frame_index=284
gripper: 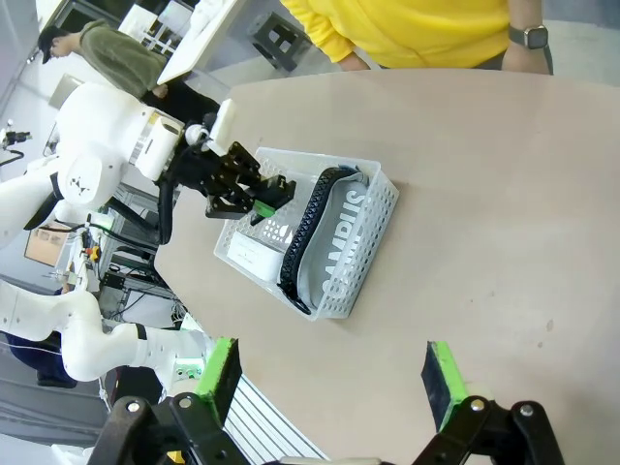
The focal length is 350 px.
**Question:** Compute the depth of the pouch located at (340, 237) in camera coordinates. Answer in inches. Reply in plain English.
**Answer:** The camera is 17.8 inches from the pouch located at (340, 237).

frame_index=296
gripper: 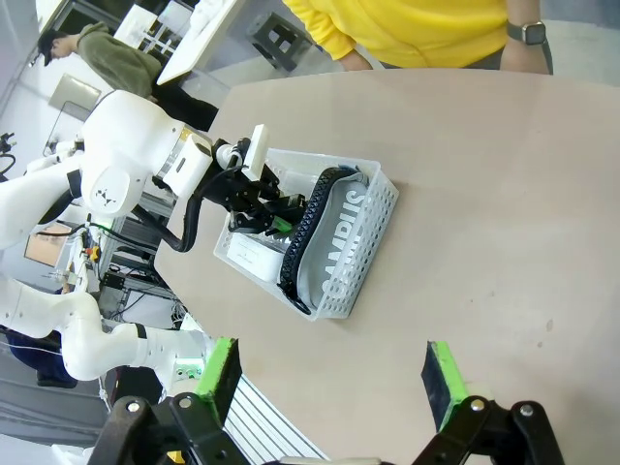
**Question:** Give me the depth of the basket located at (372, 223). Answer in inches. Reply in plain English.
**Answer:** That's 17.8 inches.

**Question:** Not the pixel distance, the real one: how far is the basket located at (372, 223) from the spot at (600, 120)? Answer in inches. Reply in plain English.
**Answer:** Around 13.0 inches, point to point.

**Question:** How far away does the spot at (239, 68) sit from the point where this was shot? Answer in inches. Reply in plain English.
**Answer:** It's 125.0 inches away.

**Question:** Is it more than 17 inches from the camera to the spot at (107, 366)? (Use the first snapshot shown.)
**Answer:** Yes

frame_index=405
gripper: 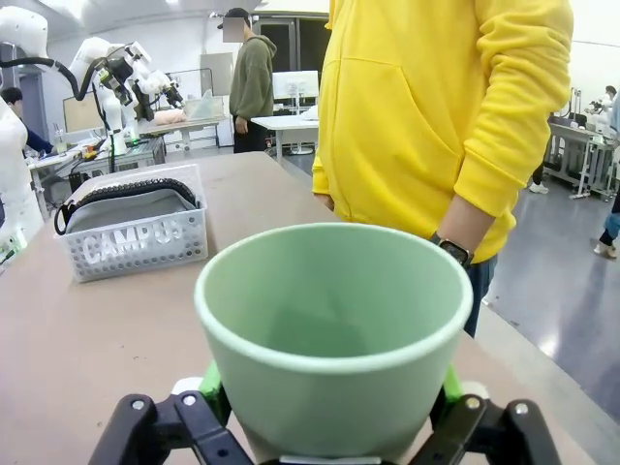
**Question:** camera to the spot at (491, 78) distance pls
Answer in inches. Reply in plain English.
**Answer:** The camera is 14.2 inches from the spot at (491, 78).

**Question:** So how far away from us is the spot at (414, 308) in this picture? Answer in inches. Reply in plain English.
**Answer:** I'd estimate 4.6 inches.

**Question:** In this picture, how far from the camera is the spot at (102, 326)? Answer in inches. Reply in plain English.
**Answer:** That's 13.0 inches.

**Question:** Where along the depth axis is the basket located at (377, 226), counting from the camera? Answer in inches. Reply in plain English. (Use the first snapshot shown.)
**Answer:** About 18.1 inches.

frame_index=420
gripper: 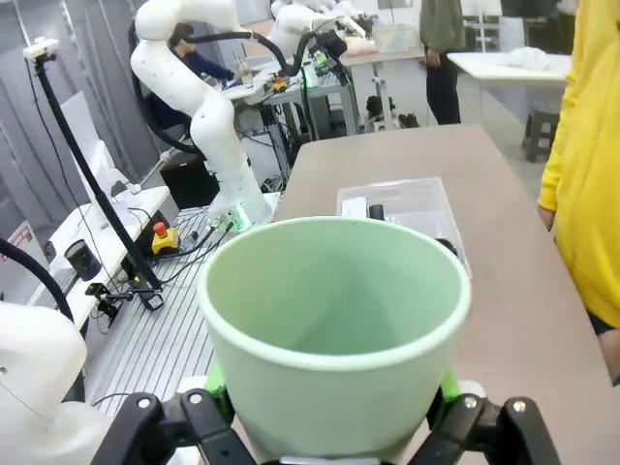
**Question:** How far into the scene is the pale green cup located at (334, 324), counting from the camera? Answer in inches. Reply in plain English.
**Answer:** Approximately 5.7 inches.

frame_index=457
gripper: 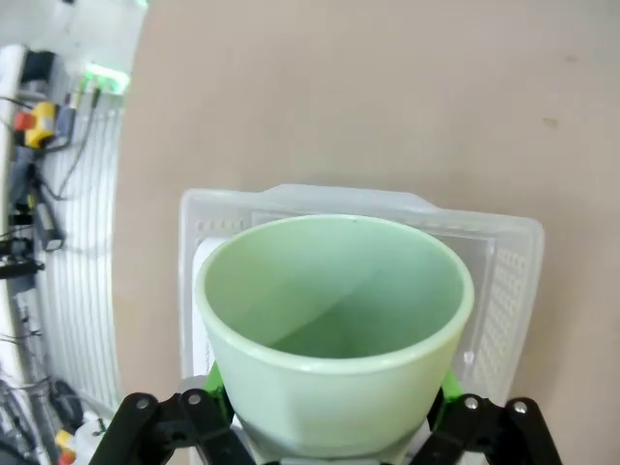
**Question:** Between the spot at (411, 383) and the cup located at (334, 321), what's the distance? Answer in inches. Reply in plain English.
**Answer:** That's roughly 2.6 inches.

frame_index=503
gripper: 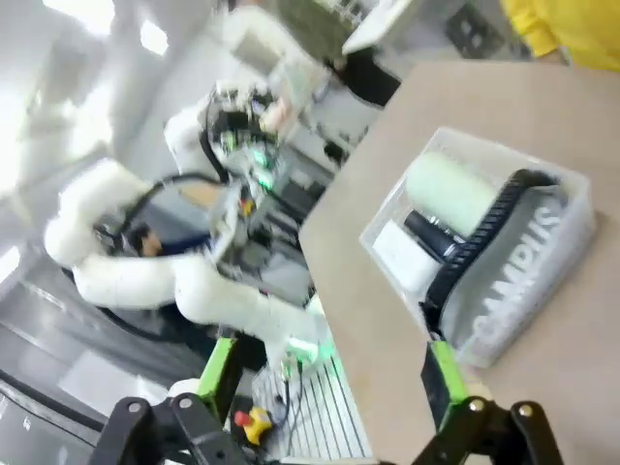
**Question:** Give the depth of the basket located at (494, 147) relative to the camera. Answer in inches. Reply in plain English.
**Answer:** Its depth is about 14.1 inches.

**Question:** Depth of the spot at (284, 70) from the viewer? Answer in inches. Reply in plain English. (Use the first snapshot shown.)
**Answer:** I'd say 99.5 inches.

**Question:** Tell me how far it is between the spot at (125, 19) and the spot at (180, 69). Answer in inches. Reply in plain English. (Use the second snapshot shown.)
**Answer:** About 137.3 inches.

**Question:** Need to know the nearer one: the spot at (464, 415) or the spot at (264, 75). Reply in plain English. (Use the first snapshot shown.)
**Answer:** It's the spot at (464, 415).

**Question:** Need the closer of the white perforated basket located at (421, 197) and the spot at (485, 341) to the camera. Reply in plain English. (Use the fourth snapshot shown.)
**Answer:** The spot at (485, 341) is in front.

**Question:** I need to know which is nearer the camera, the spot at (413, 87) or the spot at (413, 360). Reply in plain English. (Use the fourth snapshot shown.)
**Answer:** Pretty sure it's the spot at (413, 360).

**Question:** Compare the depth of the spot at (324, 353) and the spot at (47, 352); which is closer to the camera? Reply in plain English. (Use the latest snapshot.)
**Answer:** That would be the spot at (324, 353).

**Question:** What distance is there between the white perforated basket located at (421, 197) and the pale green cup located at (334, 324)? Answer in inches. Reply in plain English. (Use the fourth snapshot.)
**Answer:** It comes to 24.0 inches.

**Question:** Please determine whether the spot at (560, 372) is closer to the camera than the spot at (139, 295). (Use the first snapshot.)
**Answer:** Yes

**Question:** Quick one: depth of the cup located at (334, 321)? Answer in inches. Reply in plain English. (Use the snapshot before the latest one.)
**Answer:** About 5.5 inches from the camera.

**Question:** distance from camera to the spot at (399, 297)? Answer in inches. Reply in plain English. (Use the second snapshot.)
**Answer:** The spot at (399, 297) sits about 17.1 inches away.

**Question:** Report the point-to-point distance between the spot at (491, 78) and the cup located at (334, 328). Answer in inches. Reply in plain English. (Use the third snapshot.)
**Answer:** Close to 15.2 inches.

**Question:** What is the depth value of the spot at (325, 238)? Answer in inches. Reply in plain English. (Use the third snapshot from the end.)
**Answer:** It's 5.2 inches away.

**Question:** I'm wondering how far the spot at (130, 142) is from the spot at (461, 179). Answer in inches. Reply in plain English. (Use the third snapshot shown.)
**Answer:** The distance is about 99.3 inches.

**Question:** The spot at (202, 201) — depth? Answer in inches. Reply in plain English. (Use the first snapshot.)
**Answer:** I'd say 34.5 inches.

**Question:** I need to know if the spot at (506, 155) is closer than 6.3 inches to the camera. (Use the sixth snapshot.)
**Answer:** No

